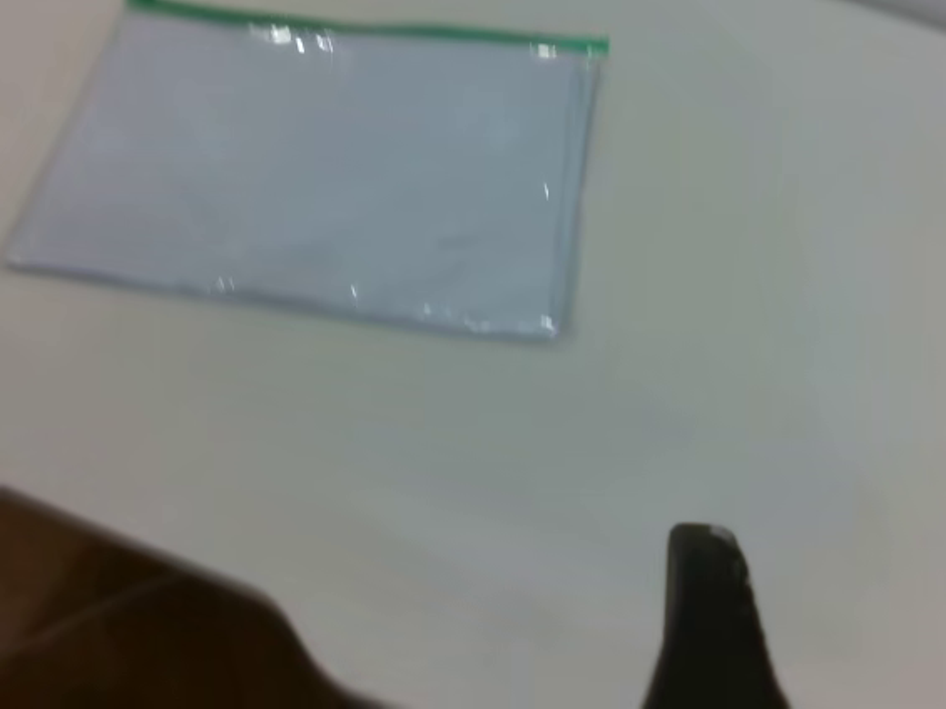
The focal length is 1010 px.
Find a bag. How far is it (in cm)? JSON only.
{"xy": [335, 158], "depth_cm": 61.3}
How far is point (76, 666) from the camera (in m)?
1.126
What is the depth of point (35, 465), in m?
0.493
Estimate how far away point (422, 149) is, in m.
0.623
